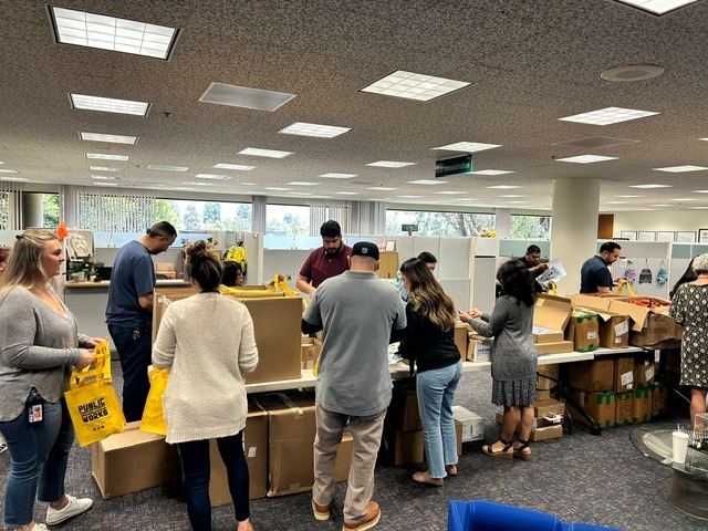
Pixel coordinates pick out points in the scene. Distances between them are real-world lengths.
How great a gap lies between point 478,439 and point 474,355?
26.2 inches

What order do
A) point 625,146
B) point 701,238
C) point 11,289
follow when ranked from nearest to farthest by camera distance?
1. point 11,289
2. point 625,146
3. point 701,238

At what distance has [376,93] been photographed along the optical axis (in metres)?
3.62

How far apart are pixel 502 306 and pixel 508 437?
0.91m

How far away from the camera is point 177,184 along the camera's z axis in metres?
12.0

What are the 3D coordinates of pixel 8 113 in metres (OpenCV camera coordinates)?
(-2.96, -1.30, 4.51)

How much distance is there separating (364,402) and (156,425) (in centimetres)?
111

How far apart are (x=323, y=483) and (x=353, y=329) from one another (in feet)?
2.76

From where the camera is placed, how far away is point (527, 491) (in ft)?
10.0

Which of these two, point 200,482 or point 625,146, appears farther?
point 625,146

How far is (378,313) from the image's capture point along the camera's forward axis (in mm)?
2457

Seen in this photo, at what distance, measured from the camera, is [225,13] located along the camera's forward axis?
229 cm

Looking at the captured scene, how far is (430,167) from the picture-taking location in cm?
773

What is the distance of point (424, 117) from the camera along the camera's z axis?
439 centimetres

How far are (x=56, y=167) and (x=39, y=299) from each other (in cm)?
806

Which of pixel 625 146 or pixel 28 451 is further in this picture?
pixel 625 146

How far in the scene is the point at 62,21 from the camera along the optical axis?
2.46m

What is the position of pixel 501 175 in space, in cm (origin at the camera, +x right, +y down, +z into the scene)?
(238, -145, 848)

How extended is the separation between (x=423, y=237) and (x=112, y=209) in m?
9.89

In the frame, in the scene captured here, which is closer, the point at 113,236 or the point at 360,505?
the point at 360,505

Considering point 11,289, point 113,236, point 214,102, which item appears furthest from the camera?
point 113,236

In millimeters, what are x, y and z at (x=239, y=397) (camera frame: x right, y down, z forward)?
(-484, 559, 2227)

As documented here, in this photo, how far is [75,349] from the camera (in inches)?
86.9
